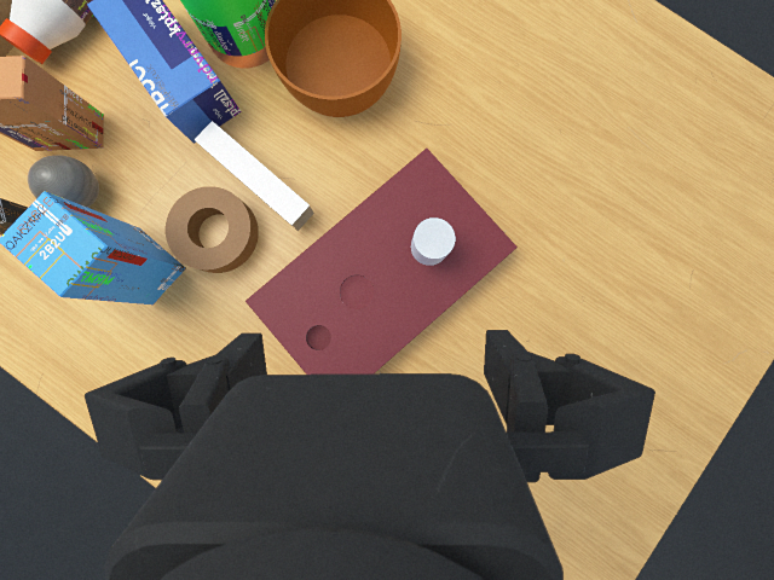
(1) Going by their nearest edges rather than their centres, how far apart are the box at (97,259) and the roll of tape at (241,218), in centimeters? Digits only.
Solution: 0.5
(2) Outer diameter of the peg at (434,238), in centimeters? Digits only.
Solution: 2.9
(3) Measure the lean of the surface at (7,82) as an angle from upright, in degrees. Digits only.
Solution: 90
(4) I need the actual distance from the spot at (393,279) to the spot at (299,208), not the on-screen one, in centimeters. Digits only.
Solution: 9.1
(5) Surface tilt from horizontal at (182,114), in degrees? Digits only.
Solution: 89
